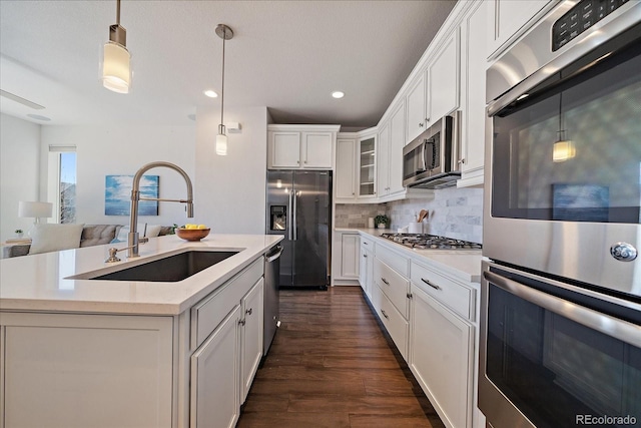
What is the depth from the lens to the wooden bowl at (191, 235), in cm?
178.5
